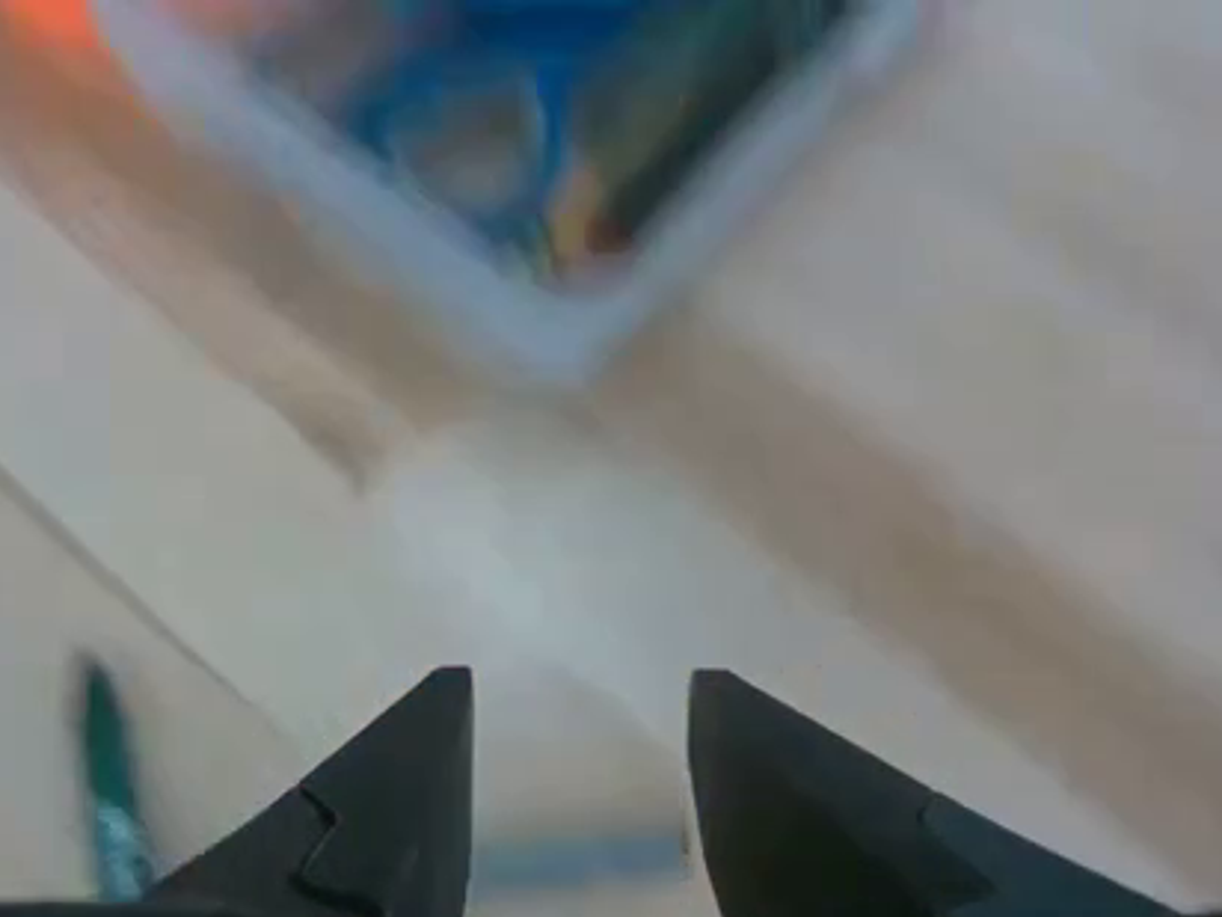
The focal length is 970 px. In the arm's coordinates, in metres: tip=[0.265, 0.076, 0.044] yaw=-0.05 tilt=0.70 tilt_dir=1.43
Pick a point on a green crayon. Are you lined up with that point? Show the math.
Green crayon: pixel (105, 787)
Spot straight below the gripper: (525, 769)
Gap right in the image ≈ -0.073 m
Gap up in the image ≈ -0.005 m
Image right, in the arm's axes = (cos(yaw), sin(yaw)) = (cos(-0.05), sin(-0.05)) = (0.999, -0.050)
Image up, in the arm's axes = (-sin(yaw), cos(yaw)) = (0.050, 0.999)
Move = gap right × image right + gap up × image up = -0.073 × (0.999, -0.050) + (-0.005) × (0.050, 0.999) = (-0.073, -0.001) m
Goal = tip + move = (0.265, 0.076) + (-0.073, -0.001) = (0.192, 0.075) m
Length of the move = √((-0.073)² + (-0.001)²) = 0.073 m
Lined up (within 0.02 m)? 0.073 ≥ 0.02, so no
